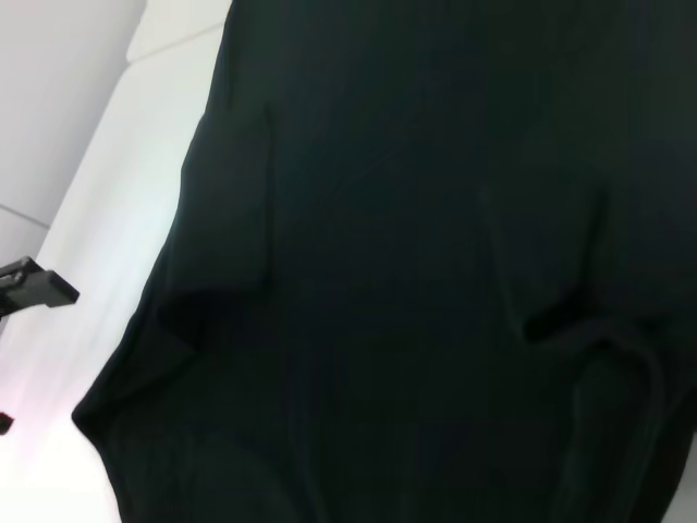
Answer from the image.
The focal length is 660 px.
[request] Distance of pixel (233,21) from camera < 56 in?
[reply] Yes
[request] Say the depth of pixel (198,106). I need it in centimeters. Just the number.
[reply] 62.1
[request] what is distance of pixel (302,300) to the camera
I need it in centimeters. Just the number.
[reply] 39.5
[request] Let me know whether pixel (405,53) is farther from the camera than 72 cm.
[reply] No
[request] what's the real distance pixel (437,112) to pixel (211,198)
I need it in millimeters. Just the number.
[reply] 202
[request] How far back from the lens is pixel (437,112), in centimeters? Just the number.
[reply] 37.6
